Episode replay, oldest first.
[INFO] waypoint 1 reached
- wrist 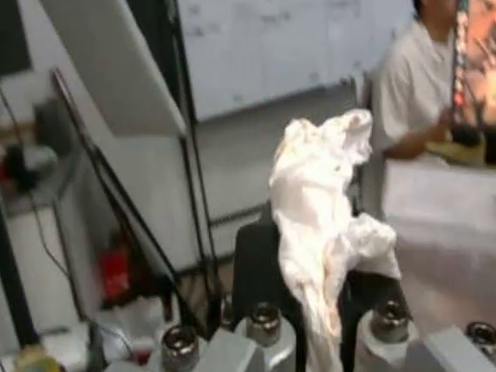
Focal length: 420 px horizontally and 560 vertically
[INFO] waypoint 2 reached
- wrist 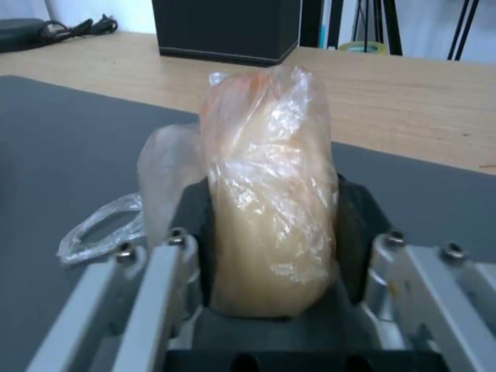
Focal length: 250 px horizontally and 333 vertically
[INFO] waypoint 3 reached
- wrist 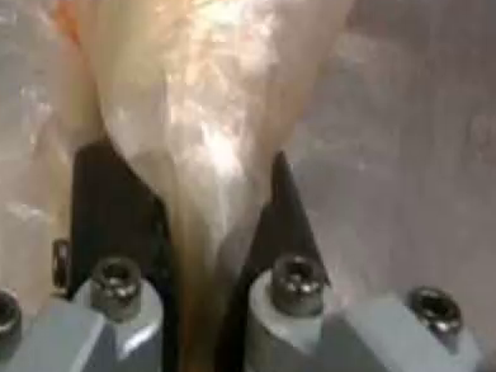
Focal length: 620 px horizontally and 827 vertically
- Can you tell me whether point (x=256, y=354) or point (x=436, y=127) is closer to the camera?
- Point (x=256, y=354).
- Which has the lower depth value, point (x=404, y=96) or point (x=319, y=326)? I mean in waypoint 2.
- Point (x=319, y=326).
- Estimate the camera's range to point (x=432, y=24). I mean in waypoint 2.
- 2.01m.
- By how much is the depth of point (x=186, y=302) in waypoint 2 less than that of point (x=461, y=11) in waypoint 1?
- 1.10m.
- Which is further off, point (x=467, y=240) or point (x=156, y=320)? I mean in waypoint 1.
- Point (x=156, y=320).
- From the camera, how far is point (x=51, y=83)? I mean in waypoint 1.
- 2.55m.
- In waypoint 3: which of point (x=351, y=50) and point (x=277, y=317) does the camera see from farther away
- Point (x=351, y=50).
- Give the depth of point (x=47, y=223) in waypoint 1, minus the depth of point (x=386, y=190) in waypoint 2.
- 1.51m.
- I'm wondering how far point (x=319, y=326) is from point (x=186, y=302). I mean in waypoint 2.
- 0.06m.
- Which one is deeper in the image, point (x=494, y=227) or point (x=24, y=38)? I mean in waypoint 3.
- Point (x=494, y=227).
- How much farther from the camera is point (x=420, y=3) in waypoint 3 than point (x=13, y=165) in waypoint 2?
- 0.09m.
